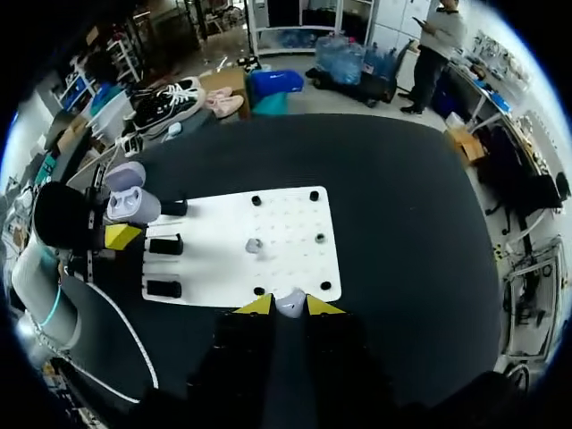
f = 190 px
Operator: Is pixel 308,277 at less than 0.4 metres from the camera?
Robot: yep
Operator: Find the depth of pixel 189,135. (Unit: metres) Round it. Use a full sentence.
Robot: In this image, the depth of pixel 189,135 is roughly 0.34 metres.
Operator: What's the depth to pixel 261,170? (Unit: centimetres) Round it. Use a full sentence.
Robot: From where the picture was taken, pixel 261,170 is about 29 centimetres away.
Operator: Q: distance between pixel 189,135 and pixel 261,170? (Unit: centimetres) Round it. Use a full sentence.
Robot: Measured in 3D, the distance from pixel 189,135 to pixel 261,170 is 21 centimetres.
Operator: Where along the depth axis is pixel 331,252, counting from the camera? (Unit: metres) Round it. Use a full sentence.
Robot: The range from the camera to pixel 331,252 is 0.24 metres.
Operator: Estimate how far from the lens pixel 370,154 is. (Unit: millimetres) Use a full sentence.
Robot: Pixel 370,154 is at a depth of 301 millimetres.
